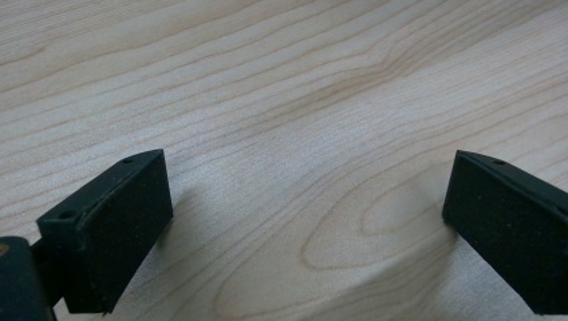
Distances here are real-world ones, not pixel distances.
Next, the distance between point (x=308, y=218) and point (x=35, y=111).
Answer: 112 millimetres
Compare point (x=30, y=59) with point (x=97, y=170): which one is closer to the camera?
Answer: point (x=97, y=170)
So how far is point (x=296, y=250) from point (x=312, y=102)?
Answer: 57 millimetres
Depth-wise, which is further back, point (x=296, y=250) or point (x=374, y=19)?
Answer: point (x=374, y=19)
